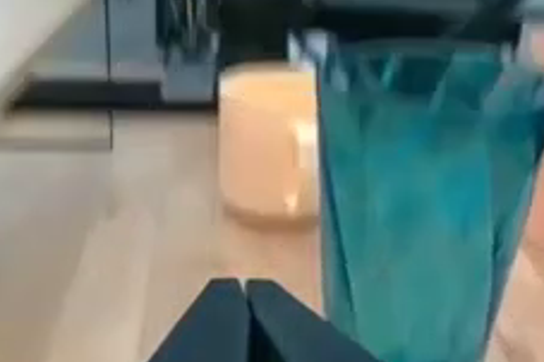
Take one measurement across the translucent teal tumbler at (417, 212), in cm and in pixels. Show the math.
Real size ≈ 7.3 cm
Edge pixels: (322, 185), (518, 242)
Apparent size = √((518 - 322)² + (242 - 185)²) = 204 px
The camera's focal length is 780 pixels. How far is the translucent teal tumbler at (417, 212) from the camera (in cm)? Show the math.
Depth = focal length × real size / apparent size = 780 × 7.3 / 204 = 27.9 cm
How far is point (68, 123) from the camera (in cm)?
73.5
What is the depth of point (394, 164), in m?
0.267
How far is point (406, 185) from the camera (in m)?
0.269
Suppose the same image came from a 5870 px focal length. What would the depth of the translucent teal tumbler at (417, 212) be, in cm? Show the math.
Depth = focal length × real size / apparent size = 5870 × 7.3 / 204 = 210.1 cm
